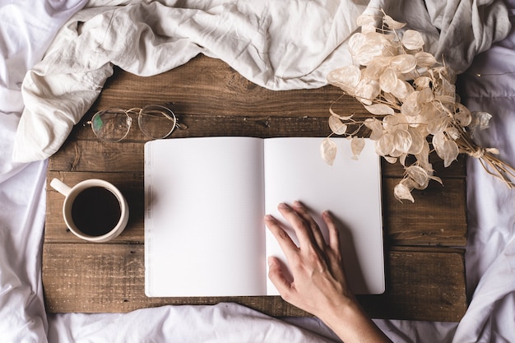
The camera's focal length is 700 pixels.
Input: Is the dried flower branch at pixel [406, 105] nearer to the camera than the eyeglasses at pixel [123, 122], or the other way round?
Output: dried flower branch
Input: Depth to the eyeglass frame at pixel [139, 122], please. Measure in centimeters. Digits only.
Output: 92.0
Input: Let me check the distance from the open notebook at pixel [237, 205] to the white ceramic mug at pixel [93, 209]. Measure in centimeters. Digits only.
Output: 18.1
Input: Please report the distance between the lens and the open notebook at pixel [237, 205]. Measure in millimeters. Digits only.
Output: 901
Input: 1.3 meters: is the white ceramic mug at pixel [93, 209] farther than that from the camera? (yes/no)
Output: no
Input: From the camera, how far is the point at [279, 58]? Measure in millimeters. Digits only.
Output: 942
